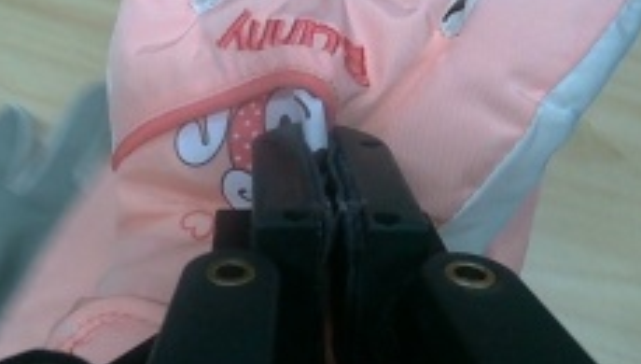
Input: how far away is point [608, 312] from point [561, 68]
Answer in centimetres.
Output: 19.6 cm.
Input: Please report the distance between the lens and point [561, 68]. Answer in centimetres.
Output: 11.7 cm.
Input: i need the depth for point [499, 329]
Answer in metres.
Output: 0.065 m.
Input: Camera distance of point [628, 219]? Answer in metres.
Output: 0.306 m.
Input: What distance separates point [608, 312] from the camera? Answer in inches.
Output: 11.0 in.
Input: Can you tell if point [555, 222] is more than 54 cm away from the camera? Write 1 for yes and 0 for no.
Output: 0
